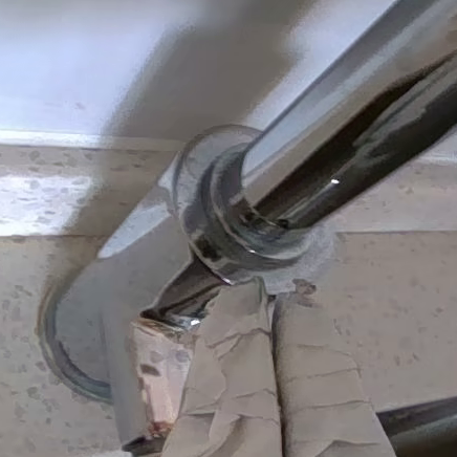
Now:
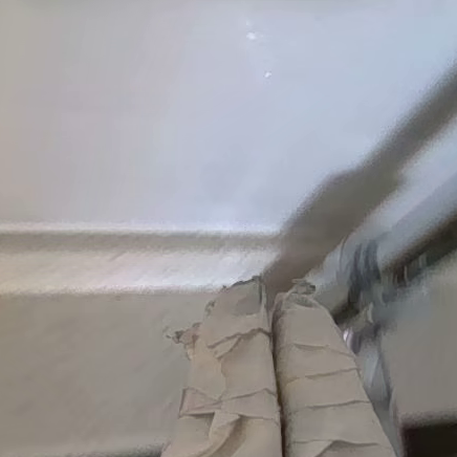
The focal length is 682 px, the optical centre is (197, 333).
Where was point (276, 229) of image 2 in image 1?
[91, 136]
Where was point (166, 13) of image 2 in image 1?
out of view
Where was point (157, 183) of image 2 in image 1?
out of view
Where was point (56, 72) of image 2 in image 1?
out of view
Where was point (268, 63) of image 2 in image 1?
out of view
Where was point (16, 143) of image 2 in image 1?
out of view
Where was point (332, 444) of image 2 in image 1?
on the gripper
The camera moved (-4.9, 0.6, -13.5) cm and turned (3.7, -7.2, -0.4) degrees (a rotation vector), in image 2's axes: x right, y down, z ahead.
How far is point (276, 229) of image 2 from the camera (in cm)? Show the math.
In image 1: (91, 136)
Lens distortion: small
Without the rotation = (91, 136) rotated by (-3.7, 7.2, 0.4) degrees = (180, 184)
Shift in x = 180 − 276 = -96 px
Pixels from centre = 180 − 197 = -17 px
Depth = (focal length × move right − pixels from centre × move ahead) / shift = (682 × (-4.9) − (-17) × (-13.5)) / (-96) = (-3341.8 − 229.5) / (-96) = -3571.3 / (-96) = 37.2 cm
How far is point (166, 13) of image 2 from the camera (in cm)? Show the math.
In image 1: out of view, so can't triangulate
Depth by eye ≈ 22.5 cm
